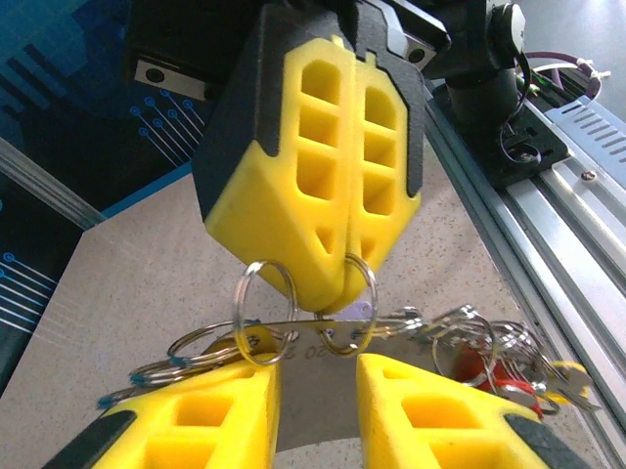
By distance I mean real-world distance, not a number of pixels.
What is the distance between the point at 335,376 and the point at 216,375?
36mm

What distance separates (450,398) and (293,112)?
0.066 m

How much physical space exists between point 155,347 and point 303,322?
1.418 ft

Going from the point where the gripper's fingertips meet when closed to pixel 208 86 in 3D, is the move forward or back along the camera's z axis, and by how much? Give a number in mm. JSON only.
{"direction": "forward", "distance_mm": 37}

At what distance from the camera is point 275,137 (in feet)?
0.266

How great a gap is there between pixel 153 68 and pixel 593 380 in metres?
0.295

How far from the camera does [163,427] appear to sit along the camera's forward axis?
0.061 metres

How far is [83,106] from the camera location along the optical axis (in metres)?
0.690

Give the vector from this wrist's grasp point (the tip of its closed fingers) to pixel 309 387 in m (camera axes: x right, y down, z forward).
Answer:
(-0.002, 0.006, 0.008)

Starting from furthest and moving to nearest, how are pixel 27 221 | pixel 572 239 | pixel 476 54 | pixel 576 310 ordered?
pixel 27 221 > pixel 476 54 > pixel 572 239 > pixel 576 310

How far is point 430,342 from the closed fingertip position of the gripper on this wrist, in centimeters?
3.9

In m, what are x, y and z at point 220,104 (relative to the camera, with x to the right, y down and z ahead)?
(-0.025, -0.035, 0.101)

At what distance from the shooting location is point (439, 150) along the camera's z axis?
428 millimetres

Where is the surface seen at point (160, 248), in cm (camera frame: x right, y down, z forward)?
(-24.1, 2.3, 60.3)

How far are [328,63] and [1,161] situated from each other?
87.6 centimetres

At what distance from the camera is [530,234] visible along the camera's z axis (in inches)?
12.42

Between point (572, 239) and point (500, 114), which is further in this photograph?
point (500, 114)

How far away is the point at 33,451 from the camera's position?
45.4 cm

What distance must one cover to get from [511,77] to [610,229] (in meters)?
0.166

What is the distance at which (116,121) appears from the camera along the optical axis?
71.6 centimetres

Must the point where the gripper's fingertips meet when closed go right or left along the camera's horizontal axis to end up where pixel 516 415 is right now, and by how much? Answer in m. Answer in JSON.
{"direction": "right", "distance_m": 0.032}

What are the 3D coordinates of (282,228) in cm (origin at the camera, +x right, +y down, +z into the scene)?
(-0.7, -0.1, 8.4)

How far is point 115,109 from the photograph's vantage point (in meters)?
0.700

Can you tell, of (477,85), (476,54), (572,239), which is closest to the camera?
(572,239)

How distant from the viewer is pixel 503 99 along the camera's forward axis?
14.31 inches

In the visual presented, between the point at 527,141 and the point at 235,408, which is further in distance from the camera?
the point at 527,141

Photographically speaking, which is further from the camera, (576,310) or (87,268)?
(87,268)
